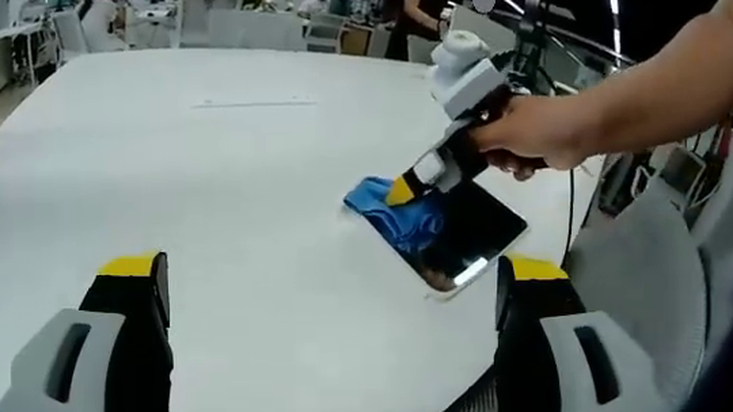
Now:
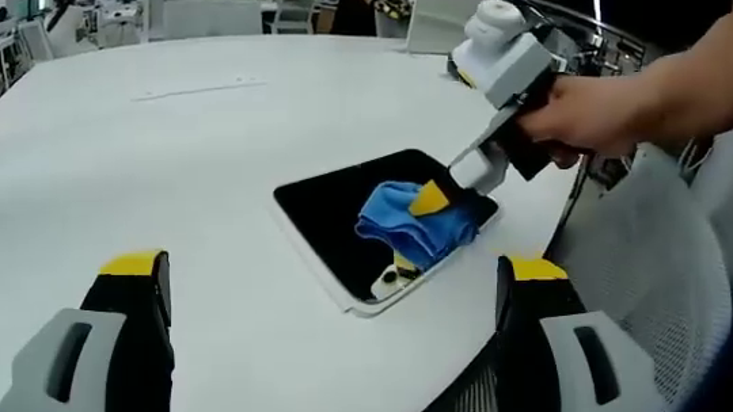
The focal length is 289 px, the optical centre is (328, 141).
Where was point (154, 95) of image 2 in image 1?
[212, 104]
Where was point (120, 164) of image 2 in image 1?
[196, 170]
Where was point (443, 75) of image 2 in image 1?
hidden
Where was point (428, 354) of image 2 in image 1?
[479, 334]
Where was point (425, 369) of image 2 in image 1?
[478, 344]
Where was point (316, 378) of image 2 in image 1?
[404, 352]
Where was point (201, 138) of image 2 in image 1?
[272, 152]
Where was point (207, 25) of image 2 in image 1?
[248, 37]
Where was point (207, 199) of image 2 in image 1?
[292, 209]
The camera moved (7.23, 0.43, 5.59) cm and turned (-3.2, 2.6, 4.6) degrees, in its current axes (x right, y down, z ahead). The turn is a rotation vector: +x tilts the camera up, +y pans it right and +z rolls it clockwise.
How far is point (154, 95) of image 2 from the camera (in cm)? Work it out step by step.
In image 1: (212, 104)
Lens distortion: too large to triangulate
Estimated depth ~ 49.0 cm
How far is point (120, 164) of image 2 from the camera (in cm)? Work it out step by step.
In image 1: (196, 170)
Lens distortion: too large to triangulate
Estimated depth ~ 29.2 cm
